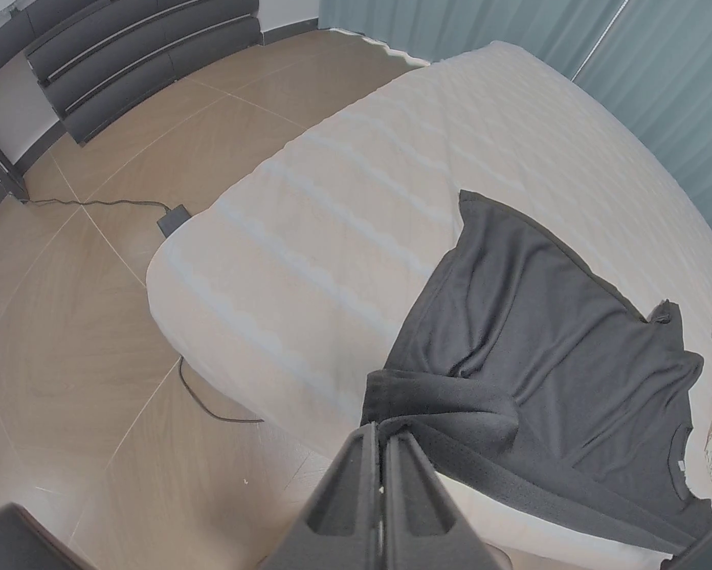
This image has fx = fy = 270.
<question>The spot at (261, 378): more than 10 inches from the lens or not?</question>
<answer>Nope</answer>
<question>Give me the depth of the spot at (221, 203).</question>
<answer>Relative to the camera, the spot at (221, 203) sits at a depth of 10.6 inches.</answer>
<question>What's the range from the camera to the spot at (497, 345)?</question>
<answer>The spot at (497, 345) has a depth from the camera of 9.7 inches.</answer>
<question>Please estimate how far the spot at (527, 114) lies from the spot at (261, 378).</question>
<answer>In the real scene, the spot at (527, 114) and the spot at (261, 378) are separated by 27.9 inches, point to point.</answer>
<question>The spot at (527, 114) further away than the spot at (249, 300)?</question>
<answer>Yep</answer>
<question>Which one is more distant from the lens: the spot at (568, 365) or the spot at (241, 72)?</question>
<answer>For the spot at (568, 365) versus the spot at (241, 72), the deeper object is the spot at (241, 72).</answer>
